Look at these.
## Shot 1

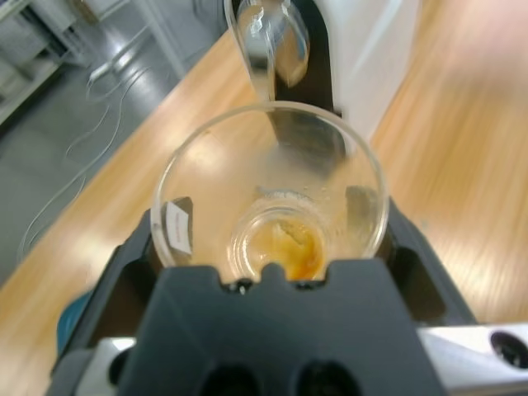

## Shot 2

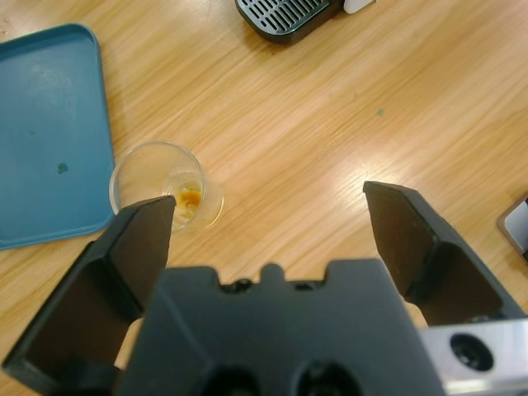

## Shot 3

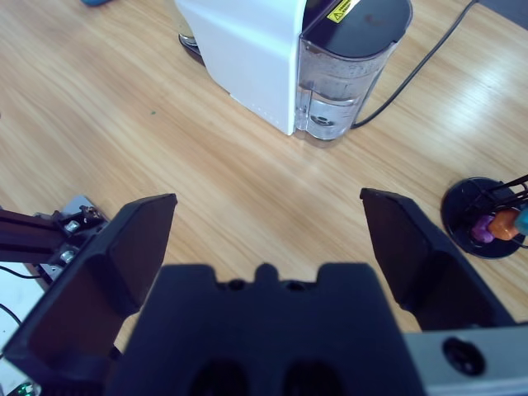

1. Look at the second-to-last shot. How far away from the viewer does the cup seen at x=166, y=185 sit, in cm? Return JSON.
{"estimate_cm": 26.6}
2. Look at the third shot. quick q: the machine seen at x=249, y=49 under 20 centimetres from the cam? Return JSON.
{"estimate": false}
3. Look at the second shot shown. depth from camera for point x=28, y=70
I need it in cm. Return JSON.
{"estimate_cm": 27.4}
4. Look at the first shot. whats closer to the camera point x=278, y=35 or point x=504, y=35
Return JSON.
{"estimate": "point x=278, y=35"}
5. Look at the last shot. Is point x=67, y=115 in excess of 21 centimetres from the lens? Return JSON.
{"estimate": true}
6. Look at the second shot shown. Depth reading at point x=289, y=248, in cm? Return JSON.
{"estimate_cm": 26.2}
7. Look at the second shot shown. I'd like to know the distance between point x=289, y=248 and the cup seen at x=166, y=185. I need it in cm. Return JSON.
{"estimate_cm": 15.0}
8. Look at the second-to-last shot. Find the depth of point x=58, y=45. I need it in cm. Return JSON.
{"estimate_cm": 27.5}
